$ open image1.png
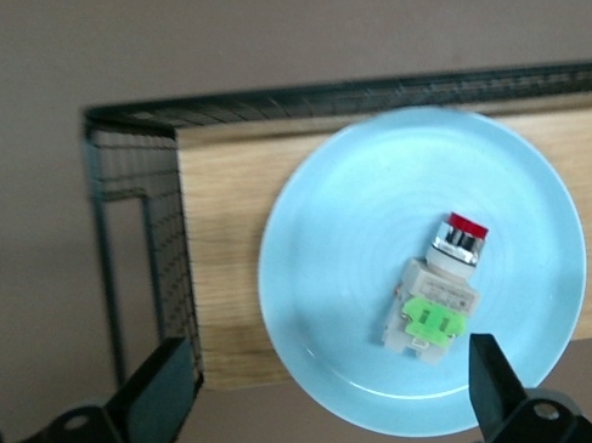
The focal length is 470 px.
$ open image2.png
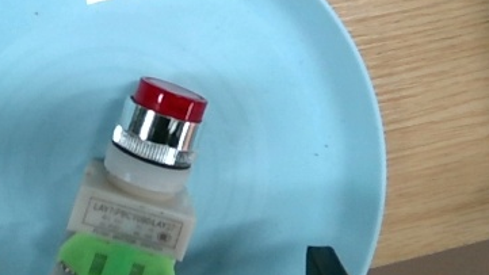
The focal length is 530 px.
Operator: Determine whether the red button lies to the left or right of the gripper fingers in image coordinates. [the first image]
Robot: right
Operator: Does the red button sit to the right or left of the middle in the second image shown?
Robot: left
